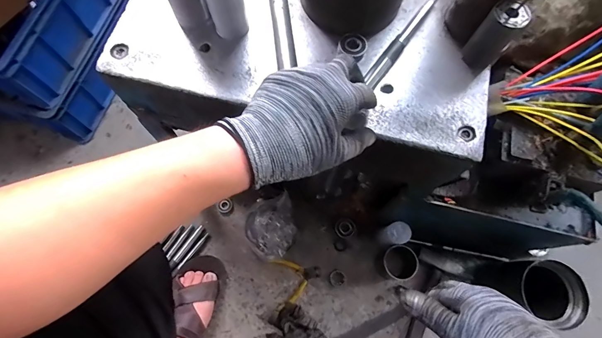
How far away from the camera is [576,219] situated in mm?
542

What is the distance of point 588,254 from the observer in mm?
758

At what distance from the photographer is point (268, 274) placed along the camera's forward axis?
735 mm

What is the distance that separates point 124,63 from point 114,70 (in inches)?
0.55

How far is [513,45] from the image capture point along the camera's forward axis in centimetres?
53.3

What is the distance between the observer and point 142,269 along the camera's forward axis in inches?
13.74

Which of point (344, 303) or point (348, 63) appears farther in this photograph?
point (344, 303)

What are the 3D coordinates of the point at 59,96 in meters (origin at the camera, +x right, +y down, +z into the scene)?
(-0.510, -0.153, 0.703)

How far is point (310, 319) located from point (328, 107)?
1.836 feet

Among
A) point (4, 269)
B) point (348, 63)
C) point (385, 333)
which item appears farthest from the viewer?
point (385, 333)

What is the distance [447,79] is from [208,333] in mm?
658

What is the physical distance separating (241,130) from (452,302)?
0.907 ft

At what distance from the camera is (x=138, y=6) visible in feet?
1.427

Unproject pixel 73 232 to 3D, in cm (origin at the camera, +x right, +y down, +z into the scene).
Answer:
(-15.5, 4.3, 22.6)

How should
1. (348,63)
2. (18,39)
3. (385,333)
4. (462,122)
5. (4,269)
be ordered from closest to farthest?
(4,269) → (348,63) → (462,122) → (18,39) → (385,333)

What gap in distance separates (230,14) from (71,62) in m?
0.538

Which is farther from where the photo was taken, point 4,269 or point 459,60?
point 459,60

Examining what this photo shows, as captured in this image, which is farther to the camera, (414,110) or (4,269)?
(414,110)

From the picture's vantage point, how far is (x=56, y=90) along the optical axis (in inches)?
27.19

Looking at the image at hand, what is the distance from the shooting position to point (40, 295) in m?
0.231

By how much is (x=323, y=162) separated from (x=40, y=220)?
0.699ft

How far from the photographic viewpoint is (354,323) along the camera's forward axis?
2.371ft

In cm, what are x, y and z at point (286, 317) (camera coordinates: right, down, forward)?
(-3.1, 31.4, 69.9)
